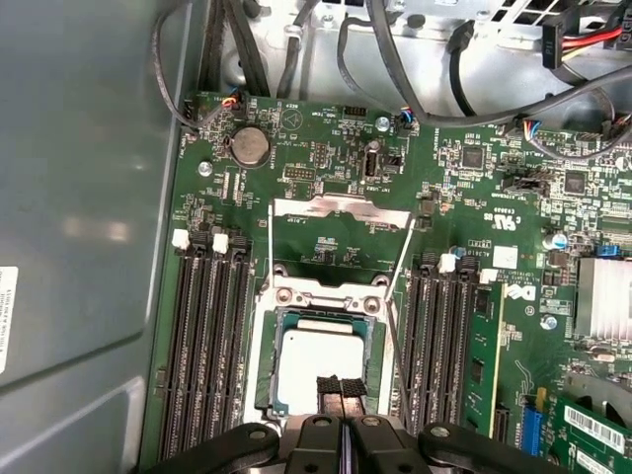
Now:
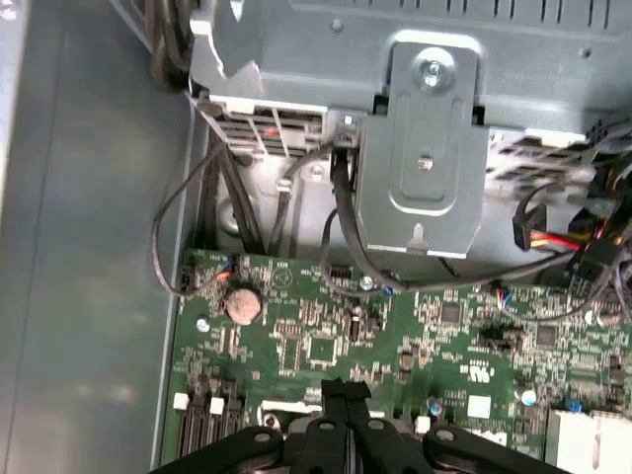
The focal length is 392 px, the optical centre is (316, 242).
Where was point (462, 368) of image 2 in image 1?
[486, 216]
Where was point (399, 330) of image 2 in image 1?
[418, 174]
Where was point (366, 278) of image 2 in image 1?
[383, 119]
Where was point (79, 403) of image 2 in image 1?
[68, 148]
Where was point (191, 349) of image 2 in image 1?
[191, 195]
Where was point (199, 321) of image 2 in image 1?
[202, 164]
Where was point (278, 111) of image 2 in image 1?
out of view
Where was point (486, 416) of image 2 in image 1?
[513, 266]
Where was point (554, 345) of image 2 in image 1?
[584, 191]
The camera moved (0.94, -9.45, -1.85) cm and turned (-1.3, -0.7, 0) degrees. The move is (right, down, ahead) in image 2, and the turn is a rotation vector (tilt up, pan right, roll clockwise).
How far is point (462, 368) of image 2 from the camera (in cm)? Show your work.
In image 1: (486, 216)
Lens distortion: small
Without the rotation = (486, 216) rotated by (1.3, 0.7, 0) degrees = (492, 207)
Disparity in y = 207 - 368 = -161 px
Pixels from centre = 207 - 242 = -35 px
Depth = (focal length × move down - pixels from centre × move ahead) / disparity = (392 × (-9.45) - (-35) × (-1.85)) / (-161) = (-3704.4 - 64.75) / (-161) = -3769.15 / (-161) = 23.4 cm
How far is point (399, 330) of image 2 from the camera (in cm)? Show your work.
In image 1: (418, 174)
Lens distortion: small
Without the rotation = (418, 174) rotated by (1.3, 0.7, 0) degrees = (424, 165)
Disparity in y = 165 - 330 = -165 px
Pixels from centre = 165 - 242 = -77 px
Depth = (focal length × move down - pixels from centre × move ahead) / disparity = (392 × (-9.45) - (-77) × (-1.85)) / (-165) = (-3704.4 - 142.45) / (-165) = -3846.85 / (-165) = 23.3 cm
